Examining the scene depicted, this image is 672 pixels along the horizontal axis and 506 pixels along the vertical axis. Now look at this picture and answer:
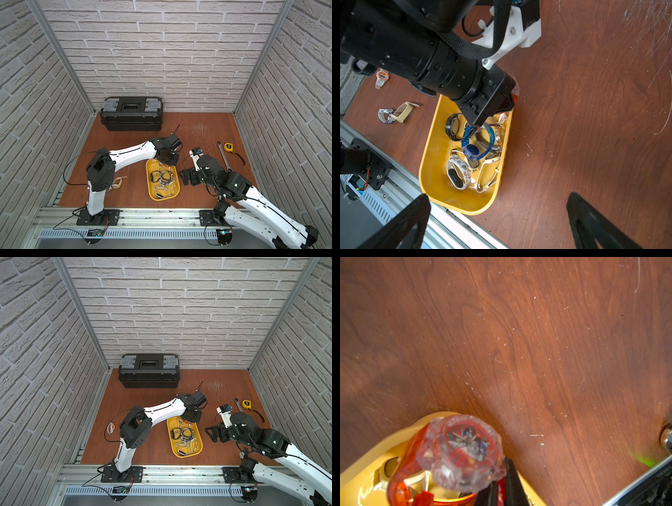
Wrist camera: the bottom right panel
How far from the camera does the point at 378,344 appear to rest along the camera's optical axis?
0.398ft

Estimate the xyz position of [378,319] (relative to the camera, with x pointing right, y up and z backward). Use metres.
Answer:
(-0.112, 0.050, -0.119)

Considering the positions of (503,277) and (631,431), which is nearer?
(503,277)

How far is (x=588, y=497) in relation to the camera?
0.226 meters

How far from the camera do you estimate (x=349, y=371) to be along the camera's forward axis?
0.388ft

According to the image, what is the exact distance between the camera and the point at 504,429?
16.5cm

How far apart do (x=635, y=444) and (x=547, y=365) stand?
0.205 metres

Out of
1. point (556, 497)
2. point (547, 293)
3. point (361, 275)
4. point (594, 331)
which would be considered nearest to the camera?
point (361, 275)

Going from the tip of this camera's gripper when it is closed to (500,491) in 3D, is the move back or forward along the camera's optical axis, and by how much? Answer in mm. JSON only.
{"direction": "back", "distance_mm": 23}

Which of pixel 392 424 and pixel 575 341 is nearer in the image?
pixel 392 424

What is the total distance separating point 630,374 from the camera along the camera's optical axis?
203mm

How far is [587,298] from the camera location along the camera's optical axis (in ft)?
0.547

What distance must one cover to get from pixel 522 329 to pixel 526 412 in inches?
3.54

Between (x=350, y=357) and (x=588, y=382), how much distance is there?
0.836 feet

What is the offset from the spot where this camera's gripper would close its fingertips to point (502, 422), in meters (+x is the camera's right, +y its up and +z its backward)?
(-0.001, 0.007, -0.069)

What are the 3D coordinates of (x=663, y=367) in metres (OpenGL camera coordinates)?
(0.233, 0.019, -0.215)

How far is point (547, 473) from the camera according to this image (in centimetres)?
19.5

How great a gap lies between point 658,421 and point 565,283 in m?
0.256

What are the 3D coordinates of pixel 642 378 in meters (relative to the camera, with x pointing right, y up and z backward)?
(0.198, 0.004, -0.209)

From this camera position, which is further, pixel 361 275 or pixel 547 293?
pixel 547 293

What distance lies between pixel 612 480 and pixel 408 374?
0.330 m

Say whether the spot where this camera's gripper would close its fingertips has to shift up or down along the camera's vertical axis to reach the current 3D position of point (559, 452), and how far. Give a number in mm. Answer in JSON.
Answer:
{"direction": "down", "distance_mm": 41}

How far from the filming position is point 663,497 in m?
0.241

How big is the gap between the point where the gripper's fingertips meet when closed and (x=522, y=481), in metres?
0.105

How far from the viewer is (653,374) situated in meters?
0.213

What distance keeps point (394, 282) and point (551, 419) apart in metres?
0.209

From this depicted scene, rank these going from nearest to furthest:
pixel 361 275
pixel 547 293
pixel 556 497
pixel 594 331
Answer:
pixel 361 275
pixel 547 293
pixel 594 331
pixel 556 497
